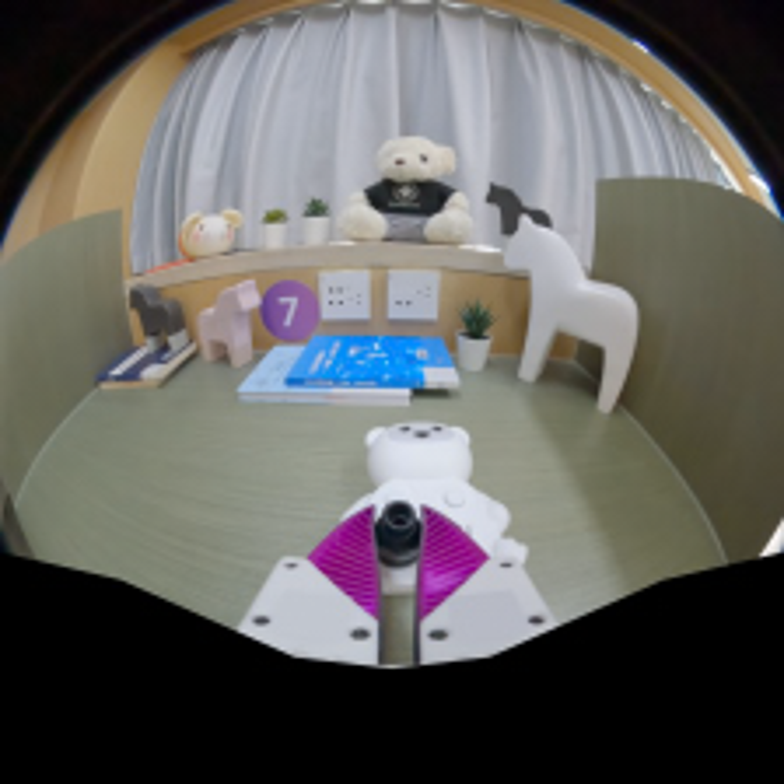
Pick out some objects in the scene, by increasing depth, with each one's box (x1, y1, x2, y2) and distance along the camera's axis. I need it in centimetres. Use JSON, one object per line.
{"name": "white plush toy", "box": [343, 420, 528, 595], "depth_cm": 22.2}
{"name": "white bear figurine", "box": [364, 420, 472, 486], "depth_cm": 22.7}
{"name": "white horse figurine", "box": [504, 214, 637, 413], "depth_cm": 37.1}
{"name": "light blue book", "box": [238, 346, 410, 406], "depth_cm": 41.2}
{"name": "black horse figurine", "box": [130, 284, 186, 336], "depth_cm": 44.1}
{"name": "blue book", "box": [287, 336, 458, 388], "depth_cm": 44.3}
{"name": "white horse figurine", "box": [200, 280, 262, 368], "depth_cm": 45.4}
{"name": "small potted plant", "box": [458, 298, 497, 371], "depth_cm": 47.1}
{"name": "black horse figurine", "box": [486, 182, 553, 234], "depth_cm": 48.2}
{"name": "teddy bear", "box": [340, 136, 472, 245], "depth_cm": 48.4}
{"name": "white plush toy", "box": [178, 210, 245, 259], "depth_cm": 48.6}
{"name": "white wall socket", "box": [388, 270, 441, 322], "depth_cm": 49.6}
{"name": "white wall socket", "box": [318, 270, 371, 322], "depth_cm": 49.8}
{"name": "purple round number sign", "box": [259, 280, 318, 343], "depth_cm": 51.5}
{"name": "small potted plant", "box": [301, 200, 329, 245], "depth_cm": 51.9}
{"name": "small potted plant", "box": [262, 210, 287, 248], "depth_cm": 55.6}

